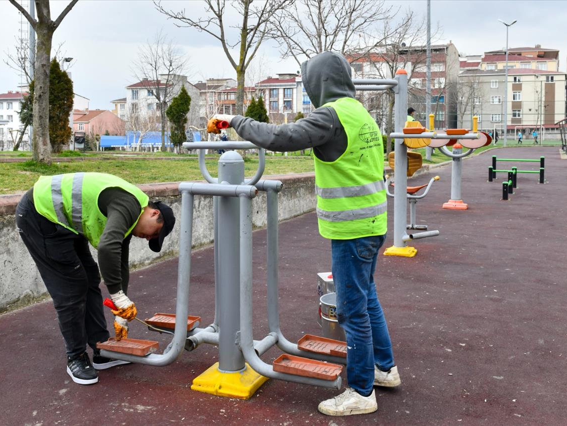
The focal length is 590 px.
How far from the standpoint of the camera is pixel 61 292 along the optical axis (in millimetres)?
3405

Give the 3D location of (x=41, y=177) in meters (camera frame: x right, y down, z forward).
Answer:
(-1.45, -0.21, 3.51)

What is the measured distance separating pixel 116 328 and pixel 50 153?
6.96m

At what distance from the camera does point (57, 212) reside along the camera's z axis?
327 cm

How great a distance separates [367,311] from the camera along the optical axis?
10.8 ft

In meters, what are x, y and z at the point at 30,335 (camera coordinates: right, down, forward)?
(-1.87, 0.91, 4.34)

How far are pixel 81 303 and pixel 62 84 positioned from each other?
14.1 meters

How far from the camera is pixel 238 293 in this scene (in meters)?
3.43

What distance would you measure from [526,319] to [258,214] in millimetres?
4942

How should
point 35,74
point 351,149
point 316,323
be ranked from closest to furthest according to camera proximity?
point 351,149 < point 316,323 < point 35,74

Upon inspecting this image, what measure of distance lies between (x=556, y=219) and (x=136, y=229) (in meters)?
8.81

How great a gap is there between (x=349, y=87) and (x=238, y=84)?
1538cm

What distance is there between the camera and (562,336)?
4.29 metres

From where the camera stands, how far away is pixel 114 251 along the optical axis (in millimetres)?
2953

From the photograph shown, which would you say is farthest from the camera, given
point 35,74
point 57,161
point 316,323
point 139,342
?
point 57,161

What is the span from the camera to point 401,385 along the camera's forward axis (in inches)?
136

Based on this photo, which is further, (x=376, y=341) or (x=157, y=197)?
(x=157, y=197)

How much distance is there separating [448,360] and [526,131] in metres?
74.2

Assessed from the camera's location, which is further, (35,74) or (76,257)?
(35,74)

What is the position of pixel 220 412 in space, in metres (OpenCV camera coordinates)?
(-0.33, 1.05, 3.11)

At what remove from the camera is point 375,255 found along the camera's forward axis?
319cm

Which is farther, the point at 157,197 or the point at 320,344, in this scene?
the point at 157,197

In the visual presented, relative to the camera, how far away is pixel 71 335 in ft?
11.5
